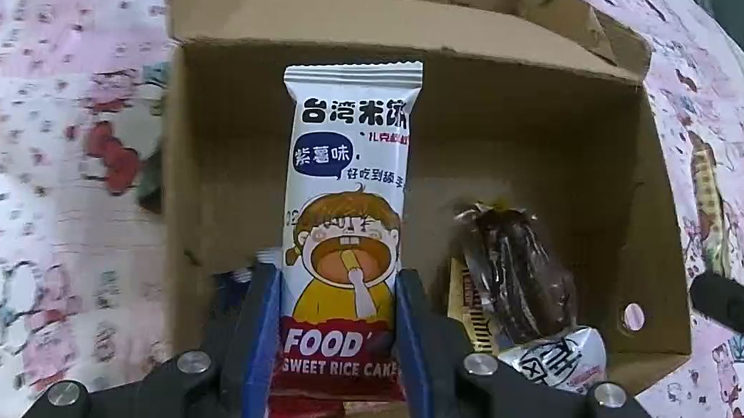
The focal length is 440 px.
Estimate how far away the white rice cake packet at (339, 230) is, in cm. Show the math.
True size ≈ 3.2 cm
Edge pixels: (283, 229), (400, 233)
Size in the image = √((400 - 283)² + (233 - 229)²) = 117 px
Distance from the camera = focal length · true size / size in the image = 440 · 3.2 / 117 = 12.0 cm
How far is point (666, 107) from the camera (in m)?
0.448
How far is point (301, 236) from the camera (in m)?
0.118
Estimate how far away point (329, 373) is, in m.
0.109
